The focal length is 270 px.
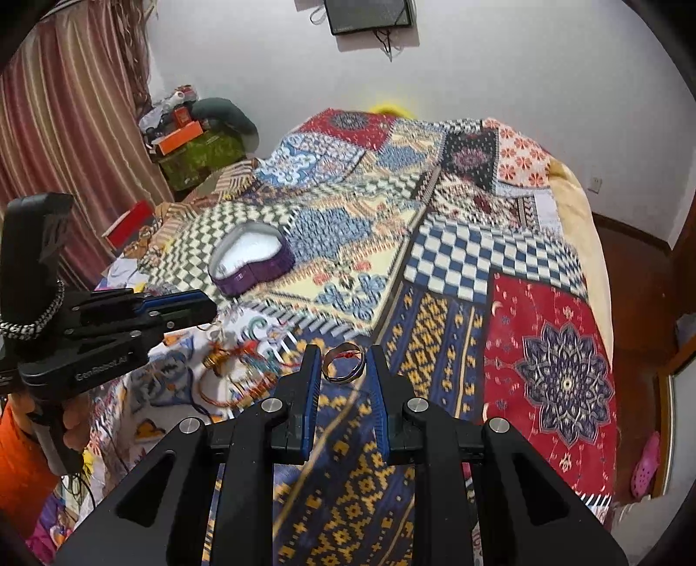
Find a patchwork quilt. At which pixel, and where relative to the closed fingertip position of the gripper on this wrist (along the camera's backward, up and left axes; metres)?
(457, 261), offset (-0.126, 0.064, -0.119)

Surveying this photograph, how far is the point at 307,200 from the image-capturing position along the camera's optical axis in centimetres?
41.0

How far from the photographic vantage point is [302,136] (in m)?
0.60

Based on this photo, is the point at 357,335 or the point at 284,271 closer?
the point at 357,335

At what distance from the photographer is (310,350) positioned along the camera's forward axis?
0.11 meters

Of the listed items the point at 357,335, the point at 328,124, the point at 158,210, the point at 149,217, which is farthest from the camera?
the point at 149,217

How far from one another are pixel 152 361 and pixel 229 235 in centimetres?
19.3

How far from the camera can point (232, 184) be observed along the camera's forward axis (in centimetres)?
103.6

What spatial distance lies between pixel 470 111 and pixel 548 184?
0.91 meters

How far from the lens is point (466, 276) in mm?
245

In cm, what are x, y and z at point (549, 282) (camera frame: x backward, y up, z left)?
(-22.3, 0.6, -22.4)

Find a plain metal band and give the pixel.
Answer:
(345, 378)

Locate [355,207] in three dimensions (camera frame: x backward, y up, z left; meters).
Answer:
(-0.365, 0.113, -0.022)

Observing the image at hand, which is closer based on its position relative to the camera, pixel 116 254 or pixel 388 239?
pixel 388 239

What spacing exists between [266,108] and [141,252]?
119.3 centimetres

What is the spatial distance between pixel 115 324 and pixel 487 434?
185 mm

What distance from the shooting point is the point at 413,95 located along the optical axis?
106.3cm

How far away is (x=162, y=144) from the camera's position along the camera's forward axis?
1148 mm

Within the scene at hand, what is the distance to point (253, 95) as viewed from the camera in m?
1.31
